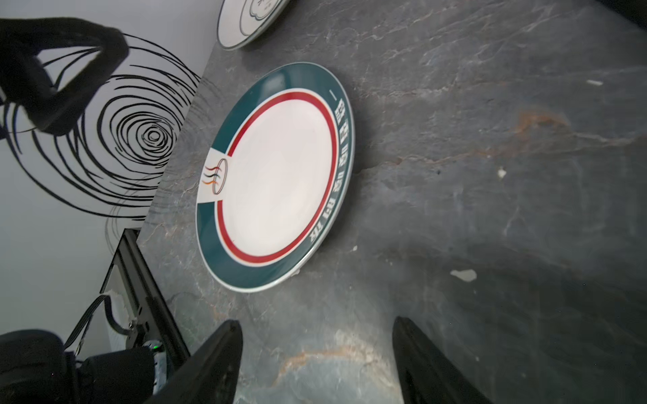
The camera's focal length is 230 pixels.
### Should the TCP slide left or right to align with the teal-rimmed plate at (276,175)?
Left

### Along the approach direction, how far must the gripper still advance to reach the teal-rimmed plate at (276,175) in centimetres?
Roughly 14.3 cm

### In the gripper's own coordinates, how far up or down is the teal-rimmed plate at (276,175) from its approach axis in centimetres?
1.0 cm up

